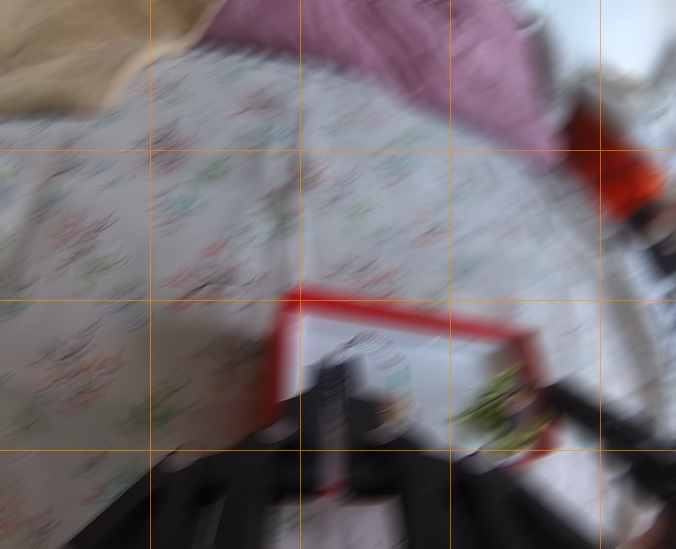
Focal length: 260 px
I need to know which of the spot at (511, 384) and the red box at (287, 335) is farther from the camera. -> The spot at (511, 384).
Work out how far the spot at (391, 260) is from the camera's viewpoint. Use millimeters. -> 255 millimeters.
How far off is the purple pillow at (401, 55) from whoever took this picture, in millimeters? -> 424 millimeters.
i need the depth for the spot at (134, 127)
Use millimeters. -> 217 millimeters.
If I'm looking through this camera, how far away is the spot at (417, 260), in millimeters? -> 267 millimeters.
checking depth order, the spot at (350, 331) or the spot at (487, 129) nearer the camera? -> The spot at (350, 331).
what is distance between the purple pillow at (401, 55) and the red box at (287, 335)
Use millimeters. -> 528 millimeters.
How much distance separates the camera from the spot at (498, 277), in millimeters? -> 296 millimeters.
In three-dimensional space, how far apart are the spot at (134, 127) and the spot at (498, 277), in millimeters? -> 394 millimeters.
